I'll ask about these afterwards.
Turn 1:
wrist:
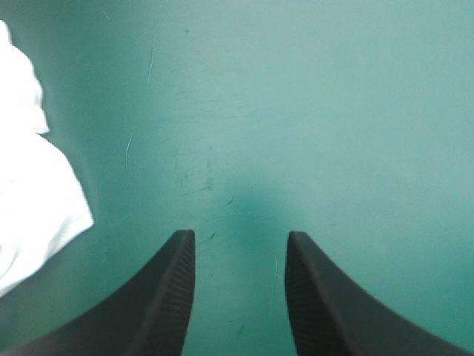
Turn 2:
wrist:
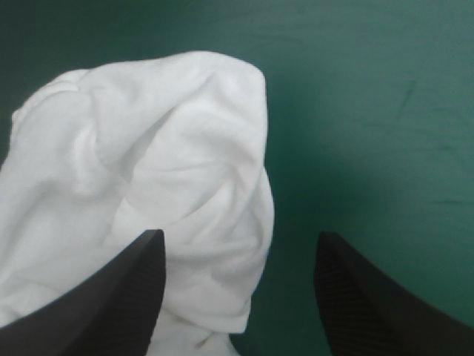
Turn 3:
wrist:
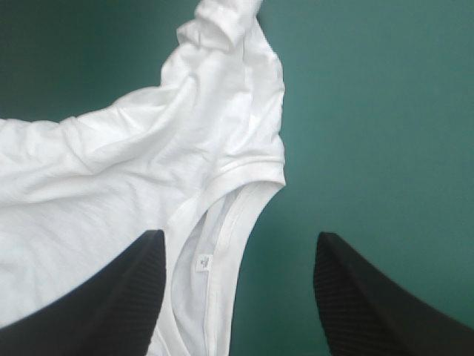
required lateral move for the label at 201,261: Left
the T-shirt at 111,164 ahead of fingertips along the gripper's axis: 22.5 centimeters
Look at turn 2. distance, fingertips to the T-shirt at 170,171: 3.9 centimeters
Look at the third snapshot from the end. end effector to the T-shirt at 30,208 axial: 16.1 centimeters
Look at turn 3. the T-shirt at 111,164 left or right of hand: Left
